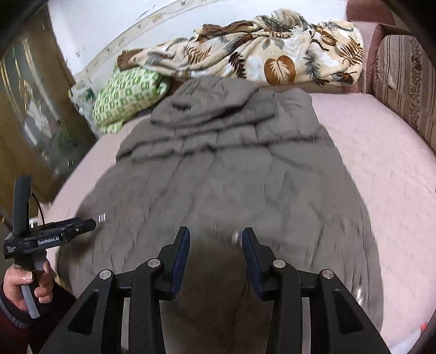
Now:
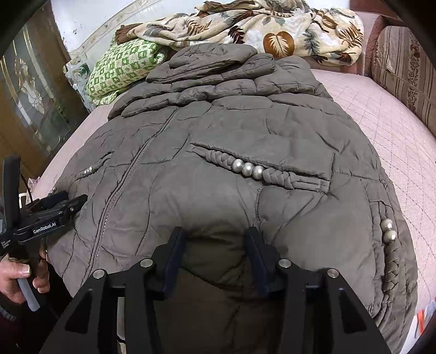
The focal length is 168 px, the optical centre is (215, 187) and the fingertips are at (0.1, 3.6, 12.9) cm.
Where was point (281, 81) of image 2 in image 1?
[282, 131]
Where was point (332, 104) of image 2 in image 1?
[332, 152]
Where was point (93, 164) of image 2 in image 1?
[106, 212]
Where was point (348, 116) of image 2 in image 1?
[346, 172]
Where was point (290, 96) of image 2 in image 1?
[290, 147]
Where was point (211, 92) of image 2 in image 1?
[214, 143]
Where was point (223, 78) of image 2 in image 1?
[225, 125]
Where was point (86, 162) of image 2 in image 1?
[99, 208]
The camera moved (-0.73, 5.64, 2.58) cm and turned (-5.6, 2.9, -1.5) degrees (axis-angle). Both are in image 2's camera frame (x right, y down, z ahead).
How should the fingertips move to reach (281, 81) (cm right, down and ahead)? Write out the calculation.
In image 1: (282, 131)
Lens distortion: too large to triangulate
Depth ~ 21.6 cm
Right of the camera ~ 10.8 cm
Down from the camera ~ -17.1 cm
Offset = (right, down, depth) - fingertips = (10.8, -17.1, 21.6) - (0.1, 3.6, 12.9) = (10.7, -20.7, 8.7) cm
Between the fingers? no
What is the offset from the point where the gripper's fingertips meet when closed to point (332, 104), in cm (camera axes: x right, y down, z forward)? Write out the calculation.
In image 1: (332, 152)
Lens distortion: too large to triangulate
Depth ~ 16.9 cm
Right of the camera ~ 16.3 cm
Down from the camera ~ -11.6 cm
Offset = (right, down, depth) - fingertips = (16.3, -11.6, 16.9) - (0.1, 3.6, 12.9) = (16.2, -15.2, 4.0) cm
Between the fingers? no
